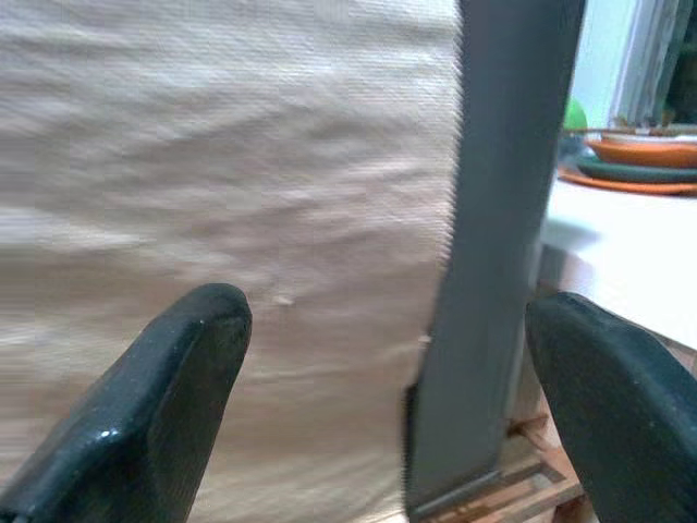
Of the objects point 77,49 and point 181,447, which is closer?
point 181,447

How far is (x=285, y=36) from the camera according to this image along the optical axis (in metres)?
0.169

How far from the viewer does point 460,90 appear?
202 millimetres

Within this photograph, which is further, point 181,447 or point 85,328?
point 85,328

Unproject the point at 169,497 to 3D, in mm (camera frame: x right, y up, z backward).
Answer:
(-27, -35, -64)

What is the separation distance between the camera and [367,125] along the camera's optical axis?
194 mm

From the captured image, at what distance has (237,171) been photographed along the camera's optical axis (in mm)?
180

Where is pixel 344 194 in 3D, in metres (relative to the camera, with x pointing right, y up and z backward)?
(-0.003, 0.030, -0.201)

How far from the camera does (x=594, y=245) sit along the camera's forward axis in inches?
13.74

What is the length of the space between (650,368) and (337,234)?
0.501ft

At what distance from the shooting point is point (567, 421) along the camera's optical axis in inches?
3.29

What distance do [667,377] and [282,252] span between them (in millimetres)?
158

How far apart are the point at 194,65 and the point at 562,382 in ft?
0.512

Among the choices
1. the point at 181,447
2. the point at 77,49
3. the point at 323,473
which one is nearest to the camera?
the point at 181,447

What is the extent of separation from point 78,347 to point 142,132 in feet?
0.302

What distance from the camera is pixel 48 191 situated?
0.160 m

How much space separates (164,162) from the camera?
169 millimetres

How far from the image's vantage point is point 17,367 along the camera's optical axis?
17.5 centimetres

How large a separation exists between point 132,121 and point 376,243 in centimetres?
11.5

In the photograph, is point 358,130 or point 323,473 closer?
point 358,130

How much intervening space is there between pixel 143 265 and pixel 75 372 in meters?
0.054

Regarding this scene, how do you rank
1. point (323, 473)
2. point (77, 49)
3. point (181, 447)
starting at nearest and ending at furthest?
point (181, 447) → point (77, 49) → point (323, 473)

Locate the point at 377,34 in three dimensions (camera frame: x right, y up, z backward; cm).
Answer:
(1.0, 9.4, -18.3)
